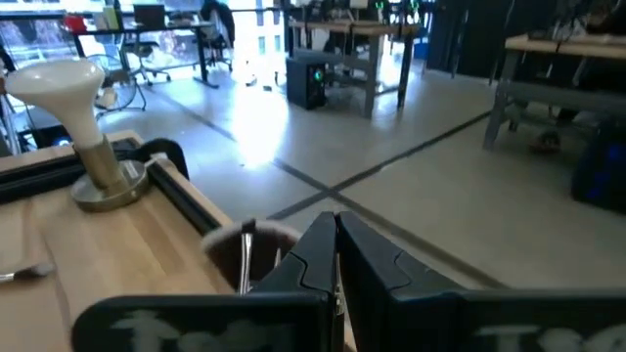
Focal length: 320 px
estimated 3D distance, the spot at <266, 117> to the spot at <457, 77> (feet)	10
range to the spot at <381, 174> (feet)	7
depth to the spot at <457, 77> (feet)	15
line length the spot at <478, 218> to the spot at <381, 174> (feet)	2
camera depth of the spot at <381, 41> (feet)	10
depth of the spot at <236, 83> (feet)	14
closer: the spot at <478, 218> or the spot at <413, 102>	spot at <478, 218>
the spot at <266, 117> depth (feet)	10
